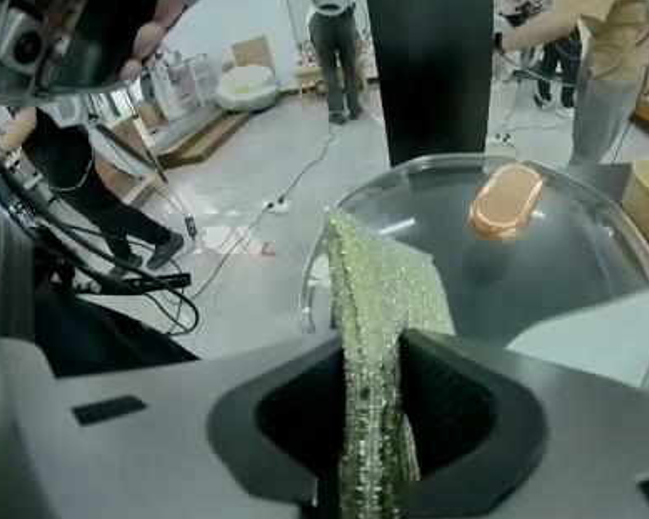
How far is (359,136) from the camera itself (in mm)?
2060

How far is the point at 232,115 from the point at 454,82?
11.065ft

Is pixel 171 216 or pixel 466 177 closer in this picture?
pixel 466 177

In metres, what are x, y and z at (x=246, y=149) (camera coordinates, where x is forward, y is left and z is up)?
(2.441, 0.846, 1.096)

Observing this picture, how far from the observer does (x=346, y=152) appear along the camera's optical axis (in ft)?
6.29

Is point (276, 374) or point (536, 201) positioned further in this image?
point (536, 201)

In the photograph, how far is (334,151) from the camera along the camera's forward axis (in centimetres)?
198.4

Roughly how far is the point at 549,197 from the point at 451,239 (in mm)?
130

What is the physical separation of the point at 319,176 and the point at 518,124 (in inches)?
71.59

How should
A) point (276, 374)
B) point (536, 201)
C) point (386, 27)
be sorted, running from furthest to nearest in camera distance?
point (386, 27), point (536, 201), point (276, 374)

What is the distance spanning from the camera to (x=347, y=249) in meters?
0.10

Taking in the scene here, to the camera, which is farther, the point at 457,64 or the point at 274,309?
the point at 274,309

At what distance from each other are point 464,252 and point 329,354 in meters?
0.16

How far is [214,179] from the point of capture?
2175 millimetres

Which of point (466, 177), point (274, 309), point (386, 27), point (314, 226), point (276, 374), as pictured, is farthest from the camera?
point (314, 226)

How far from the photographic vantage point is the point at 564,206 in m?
0.18

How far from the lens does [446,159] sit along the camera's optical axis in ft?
0.82

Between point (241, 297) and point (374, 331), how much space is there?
126.7cm

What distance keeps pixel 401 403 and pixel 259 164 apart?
2.32 metres

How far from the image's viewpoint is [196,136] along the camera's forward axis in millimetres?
2717

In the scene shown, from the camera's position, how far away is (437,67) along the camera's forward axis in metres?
0.54

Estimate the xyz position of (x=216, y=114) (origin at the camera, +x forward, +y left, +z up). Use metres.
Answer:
(3.022, 1.559, 1.874)

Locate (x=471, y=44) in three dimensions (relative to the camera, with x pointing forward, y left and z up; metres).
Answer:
(0.454, -0.389, 0.596)
